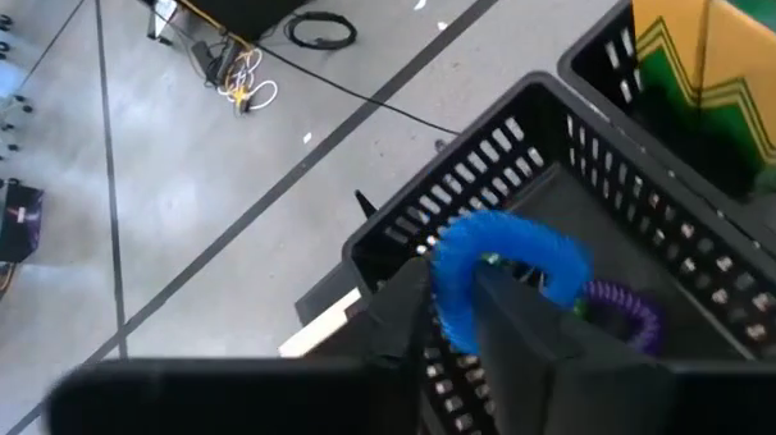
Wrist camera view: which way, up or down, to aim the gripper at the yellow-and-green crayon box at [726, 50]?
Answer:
up
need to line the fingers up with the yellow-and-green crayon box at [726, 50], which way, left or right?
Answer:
right
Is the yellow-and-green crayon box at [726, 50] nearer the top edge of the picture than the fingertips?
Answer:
yes
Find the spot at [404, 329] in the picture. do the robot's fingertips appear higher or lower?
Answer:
higher
